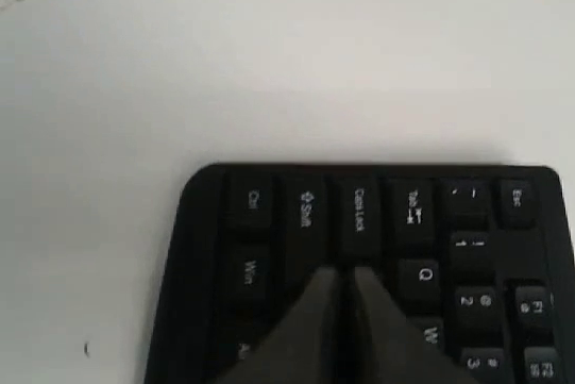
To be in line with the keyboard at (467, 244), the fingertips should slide 4 cm right.
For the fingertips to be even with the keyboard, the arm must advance 6 cm.
